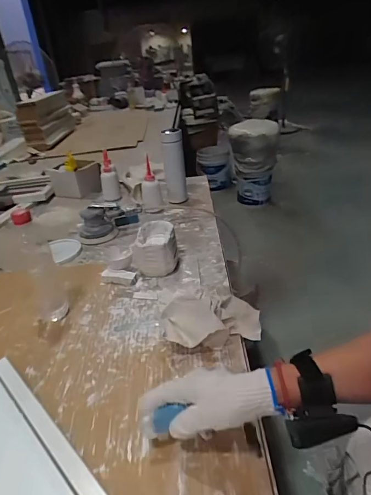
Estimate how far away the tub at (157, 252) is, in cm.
78.1
